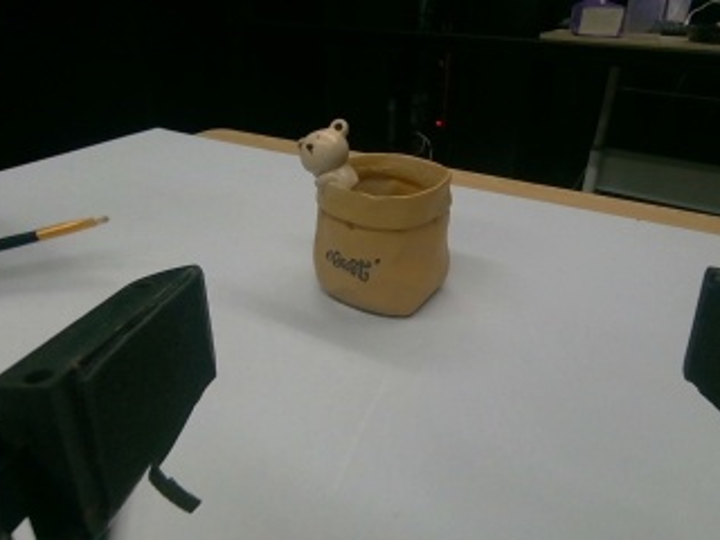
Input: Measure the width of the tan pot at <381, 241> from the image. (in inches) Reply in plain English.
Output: In reality, the tan pot at <381, 241> is 3.0 in wide.
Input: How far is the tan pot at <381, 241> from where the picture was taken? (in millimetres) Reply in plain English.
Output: Relative to the camera, the tan pot at <381, 241> sits at a depth of 263 mm.
